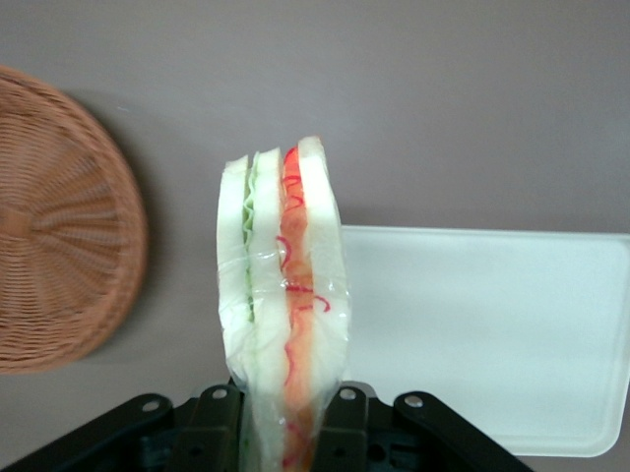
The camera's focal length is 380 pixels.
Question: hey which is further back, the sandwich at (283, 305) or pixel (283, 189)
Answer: Pixel (283, 189).

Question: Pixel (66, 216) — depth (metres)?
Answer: About 0.388m.

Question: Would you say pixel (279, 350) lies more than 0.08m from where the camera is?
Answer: Yes.

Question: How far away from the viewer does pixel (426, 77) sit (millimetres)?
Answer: About 381mm.

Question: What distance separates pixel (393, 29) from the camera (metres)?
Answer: About 0.374m.

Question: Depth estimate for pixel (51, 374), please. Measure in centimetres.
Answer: About 43.5cm.

